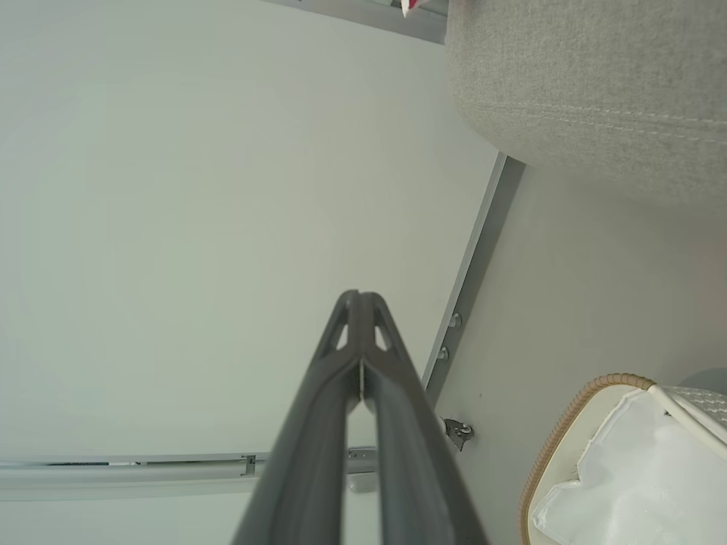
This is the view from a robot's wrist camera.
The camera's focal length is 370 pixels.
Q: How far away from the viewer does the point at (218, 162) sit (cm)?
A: approximately 66.7 cm
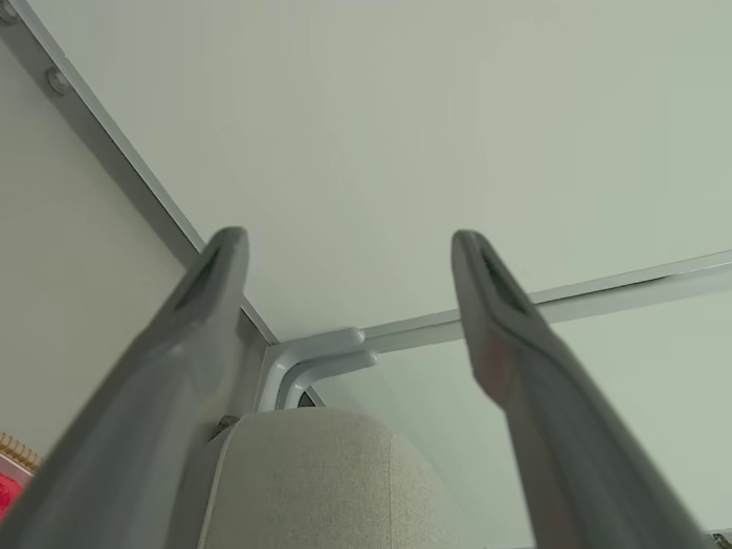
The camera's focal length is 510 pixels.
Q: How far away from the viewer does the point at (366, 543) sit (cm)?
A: approximately 57.9 cm
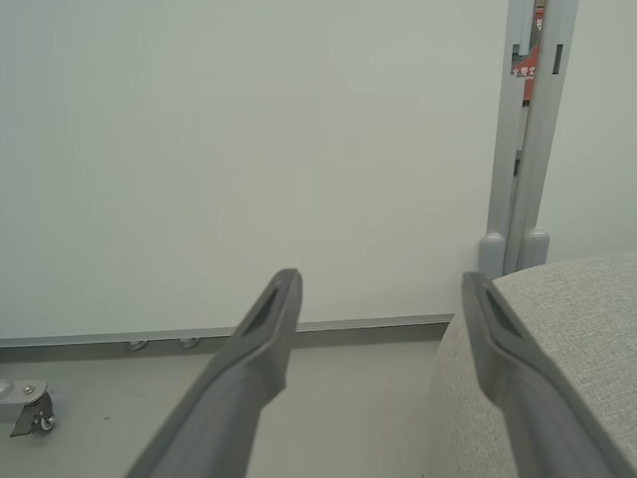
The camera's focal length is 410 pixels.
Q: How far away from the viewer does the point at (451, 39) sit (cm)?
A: approximately 54.1 cm
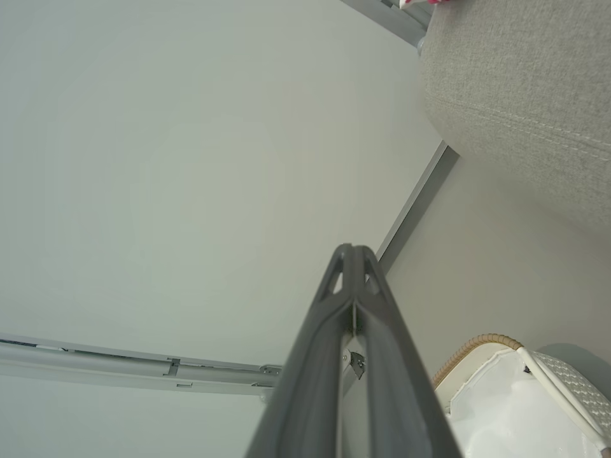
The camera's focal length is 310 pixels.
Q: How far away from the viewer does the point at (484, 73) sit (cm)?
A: approximately 24.9 cm
